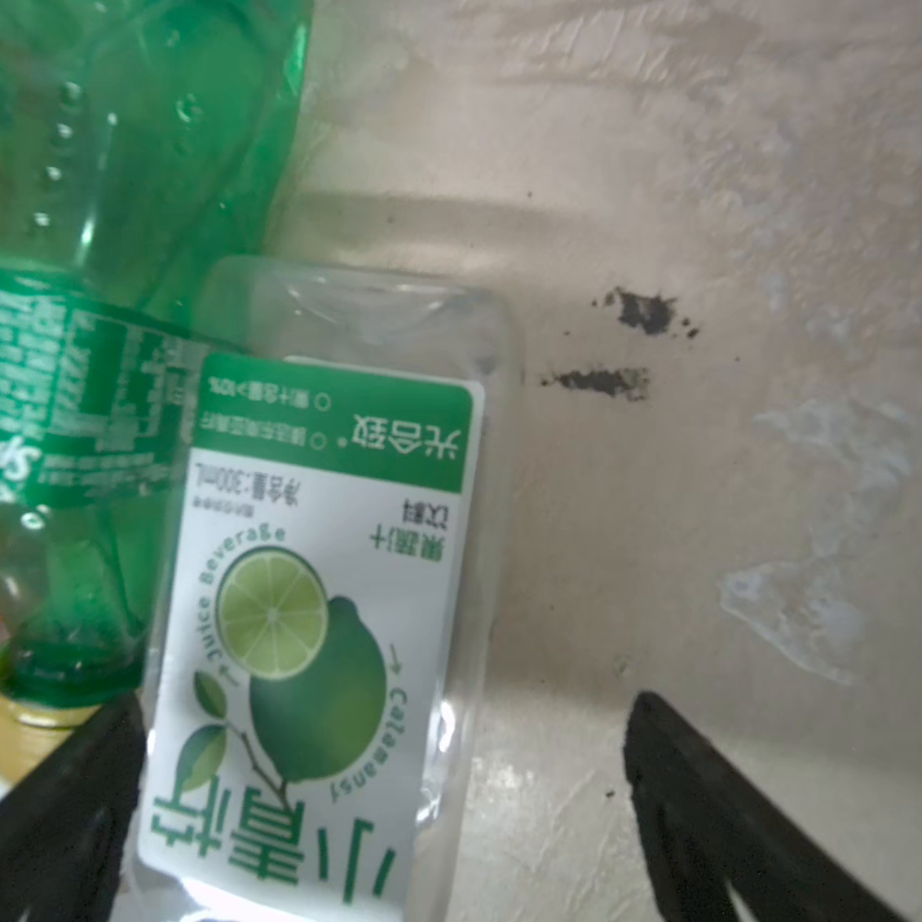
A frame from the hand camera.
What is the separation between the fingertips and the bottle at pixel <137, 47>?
About 117 mm.

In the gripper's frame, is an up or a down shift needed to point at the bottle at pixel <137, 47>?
Up.

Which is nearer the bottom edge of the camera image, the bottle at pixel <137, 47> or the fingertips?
The fingertips.

